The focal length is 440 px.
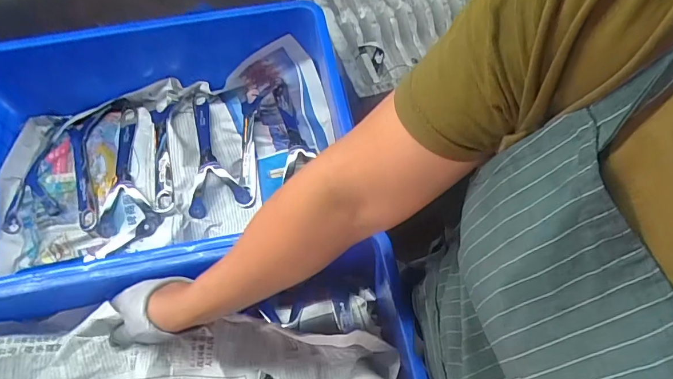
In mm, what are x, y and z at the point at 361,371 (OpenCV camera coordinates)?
(26, 190, 451)

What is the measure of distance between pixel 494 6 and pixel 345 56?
52.4 centimetres

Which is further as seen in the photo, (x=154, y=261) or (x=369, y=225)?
(x=154, y=261)

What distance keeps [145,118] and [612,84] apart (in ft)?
2.131

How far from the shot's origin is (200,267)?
0.489 metres

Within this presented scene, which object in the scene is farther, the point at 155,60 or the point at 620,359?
the point at 155,60

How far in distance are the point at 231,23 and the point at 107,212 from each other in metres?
0.321

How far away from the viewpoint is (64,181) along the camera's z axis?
2.109 ft

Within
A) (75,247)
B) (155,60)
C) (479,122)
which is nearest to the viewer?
(479,122)

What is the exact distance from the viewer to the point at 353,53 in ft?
2.431

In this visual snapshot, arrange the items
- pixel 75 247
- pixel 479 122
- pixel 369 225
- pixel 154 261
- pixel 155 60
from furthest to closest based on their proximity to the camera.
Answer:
pixel 155 60 > pixel 75 247 > pixel 154 261 > pixel 369 225 > pixel 479 122

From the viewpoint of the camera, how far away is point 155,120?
677mm

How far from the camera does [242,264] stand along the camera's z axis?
37.6cm

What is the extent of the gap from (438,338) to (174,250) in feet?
0.973

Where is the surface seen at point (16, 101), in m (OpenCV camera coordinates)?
(-0.471, -0.129, 0.659)

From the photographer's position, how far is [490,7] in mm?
230

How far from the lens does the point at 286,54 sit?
27.28 inches

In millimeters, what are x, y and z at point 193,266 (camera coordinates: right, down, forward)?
(-158, 86, 487)

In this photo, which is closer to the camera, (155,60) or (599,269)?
(599,269)

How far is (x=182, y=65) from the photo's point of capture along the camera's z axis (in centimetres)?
71.2

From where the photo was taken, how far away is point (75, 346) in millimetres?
485

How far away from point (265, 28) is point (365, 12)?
22.2cm

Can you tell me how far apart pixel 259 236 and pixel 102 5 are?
50.77 inches
